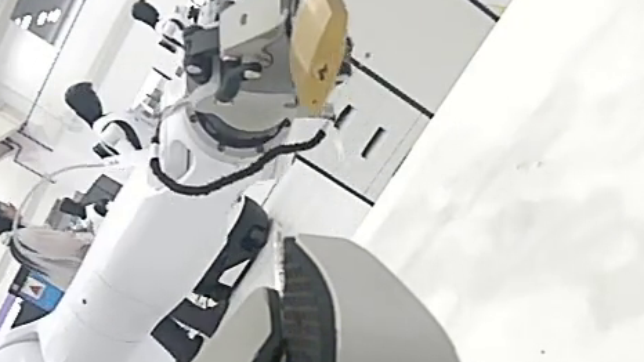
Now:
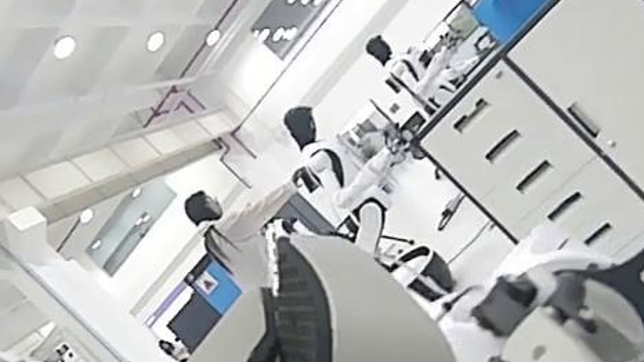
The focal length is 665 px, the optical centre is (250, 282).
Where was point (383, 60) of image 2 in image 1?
[152, 22]
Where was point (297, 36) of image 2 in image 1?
[63, 17]
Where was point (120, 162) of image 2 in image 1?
out of view
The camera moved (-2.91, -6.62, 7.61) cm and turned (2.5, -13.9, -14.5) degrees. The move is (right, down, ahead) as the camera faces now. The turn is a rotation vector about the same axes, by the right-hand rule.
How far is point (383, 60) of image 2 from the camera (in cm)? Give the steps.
Match in image 1: (152, 22)
Lens distortion: small
With the camera's turn undone = (152, 22) rotated by (-2.5, 13.9, 14.5) degrees = (377, 58)
Disparity in x = 377 - 383 = -6 px, too small to triangulate
Depth ≈ 537.0 cm
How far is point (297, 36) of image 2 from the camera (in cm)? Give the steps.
Match in image 1: (63, 17)
Lens distortion: small
With the camera's turn undone = (63, 17) rotated by (-2.5, 13.9, 14.5) degrees = (294, 39)
Disparity in x = 294 - 297 = -3 px, too small to triangulate
Depth ≈ 588.3 cm
